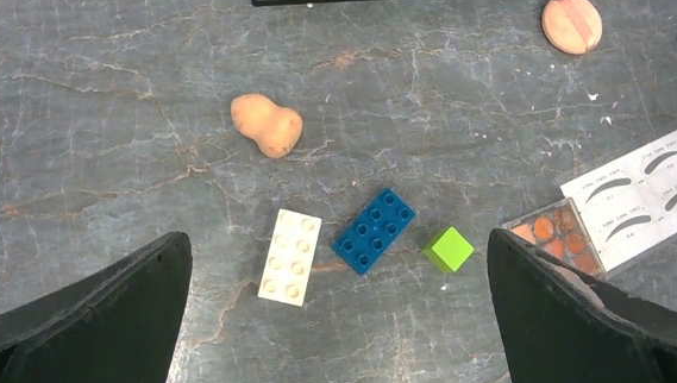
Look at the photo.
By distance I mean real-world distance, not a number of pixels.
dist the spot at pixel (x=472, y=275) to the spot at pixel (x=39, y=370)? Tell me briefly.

approx 14.4 inches

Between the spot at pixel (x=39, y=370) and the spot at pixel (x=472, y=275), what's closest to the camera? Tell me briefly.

The spot at pixel (x=39, y=370) is the nearer one.

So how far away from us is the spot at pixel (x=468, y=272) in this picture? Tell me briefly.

Around 15.9 inches.

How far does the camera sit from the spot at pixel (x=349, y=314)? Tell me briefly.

15.0 inches from the camera.

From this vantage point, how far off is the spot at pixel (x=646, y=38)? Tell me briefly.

Approximately 19.1 inches.

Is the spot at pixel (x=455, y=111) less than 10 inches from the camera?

No

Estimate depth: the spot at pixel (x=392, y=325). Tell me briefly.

15.2 inches from the camera.

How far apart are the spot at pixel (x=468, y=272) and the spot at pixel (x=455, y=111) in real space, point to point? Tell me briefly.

It comes to 5.3 inches.

